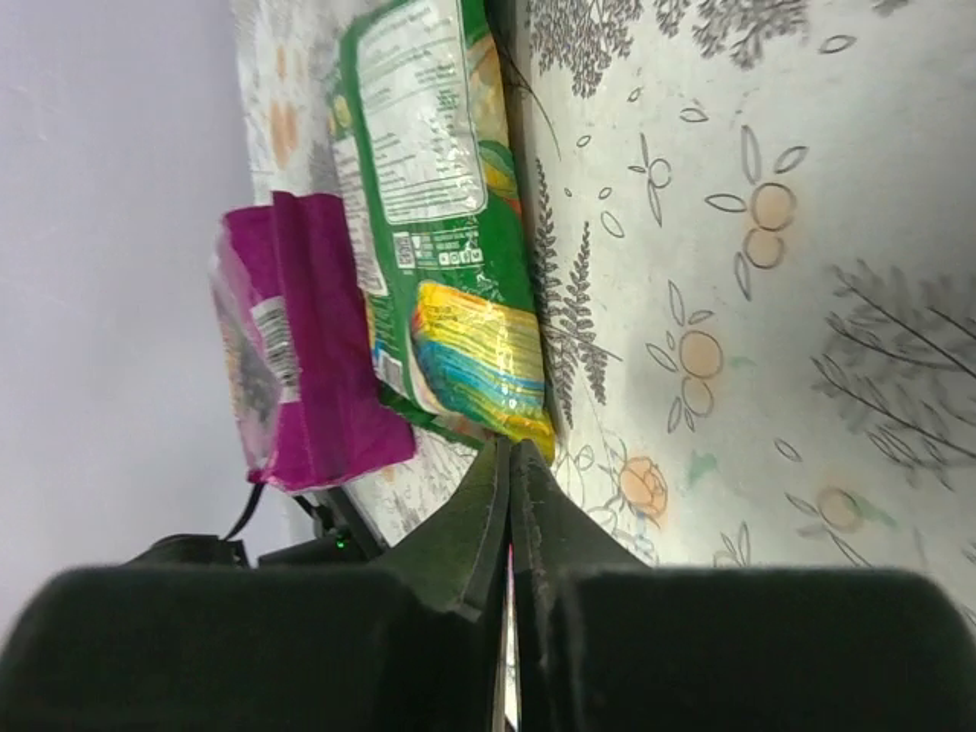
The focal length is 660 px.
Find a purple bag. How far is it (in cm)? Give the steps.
Location: (322, 435)
Opposite edges: (255, 207), (339, 482)
Size in pixels = √((339 - 255)² + (482 - 207)²) = 288 px
Actual size ≈ 12.8 cm
Depth = focal length · actual size / size in pixels = 660 · 12.8 / 288 = 29.3 cm
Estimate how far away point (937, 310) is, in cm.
10.2
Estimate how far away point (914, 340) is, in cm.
10.6
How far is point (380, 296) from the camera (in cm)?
26.0
